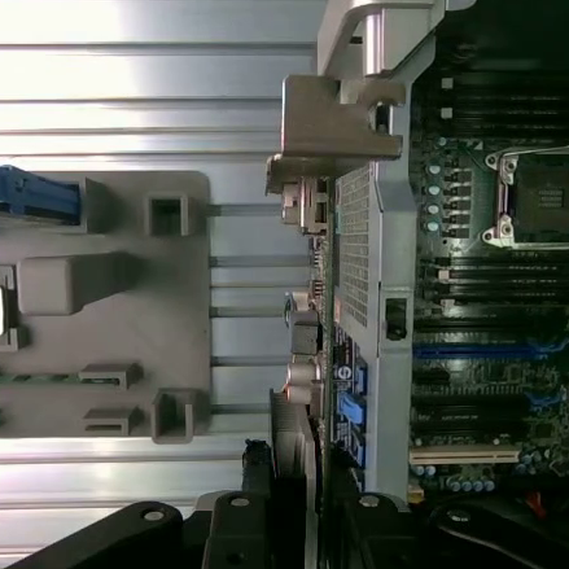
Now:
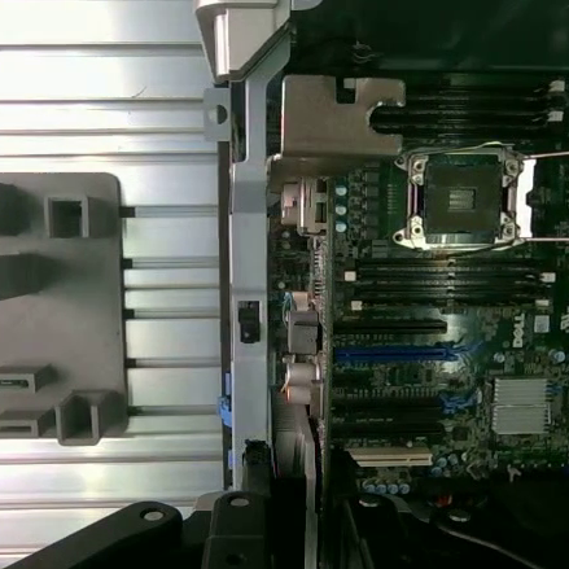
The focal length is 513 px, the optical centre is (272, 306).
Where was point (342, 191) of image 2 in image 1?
[435, 190]
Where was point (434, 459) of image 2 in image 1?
[520, 456]
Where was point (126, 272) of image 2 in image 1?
[213, 271]
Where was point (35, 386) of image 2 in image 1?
[126, 385]
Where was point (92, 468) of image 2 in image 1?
[181, 466]
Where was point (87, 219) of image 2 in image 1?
[186, 217]
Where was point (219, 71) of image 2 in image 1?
[367, 71]
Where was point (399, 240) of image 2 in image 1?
[488, 239]
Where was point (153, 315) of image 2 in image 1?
[237, 314]
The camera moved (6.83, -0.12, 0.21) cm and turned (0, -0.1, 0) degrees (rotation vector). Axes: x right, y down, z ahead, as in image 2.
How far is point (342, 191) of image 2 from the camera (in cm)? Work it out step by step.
In image 1: (435, 190)
Lens distortion: small
Corrected for the turn = (435, 190) rotated by (0, 0.1, 0) degrees = (436, 190)
Shift in x = 436 - 342 = 94 px
Pixels from centre = 436 - 272 = 164 px
Depth = (focal length * move right - pixels from centre * move ahead) / shift = (513 * 6.83 - 164 * 0.21) / 94 = (3503.79 - 34.44) / 94 = 3469.35 / 94 = 36.9 cm
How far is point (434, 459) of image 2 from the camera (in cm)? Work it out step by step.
In image 1: (520, 456)
Lens distortion: small
Corrected for the turn = (520, 456) rotated by (0, 0.1, 0) degrees = (521, 456)
Shift in x = 521 - 434 = 87 px
Pixels from centre = 521 - 272 = 249 px
Depth = (focal length * move right - pixels from centre * move ahead) / shift = (513 * 6.83 - 249 * 0.21) / 87 = (3503.79 - 52.29) / 87 = 3451.5 / 87 = 39.7 cm
